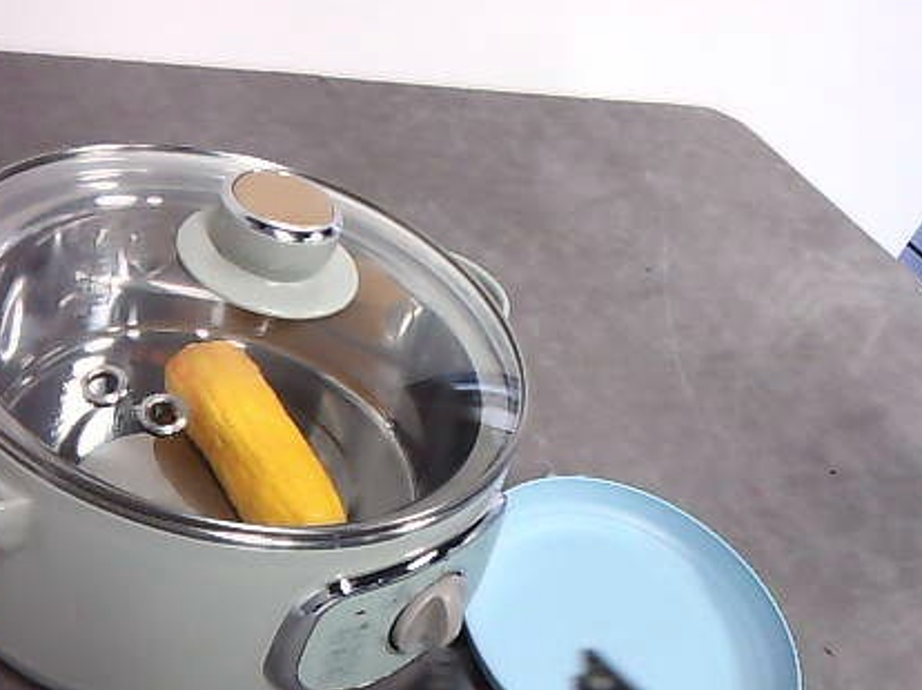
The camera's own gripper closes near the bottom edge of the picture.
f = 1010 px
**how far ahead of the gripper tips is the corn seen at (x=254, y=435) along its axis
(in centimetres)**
The forward offset of the corn seen at (x=254, y=435) from the gripper's fingertips along the gripper's pointing direction is 30.7 cm.

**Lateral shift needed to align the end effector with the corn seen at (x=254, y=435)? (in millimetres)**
The TCP must translate sideways to align with the corn seen at (x=254, y=435), by 116 mm to the left.

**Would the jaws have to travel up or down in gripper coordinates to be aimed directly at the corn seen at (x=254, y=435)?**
In the tool frame, pointing straight at the corn seen at (x=254, y=435) requires the gripper to move down.

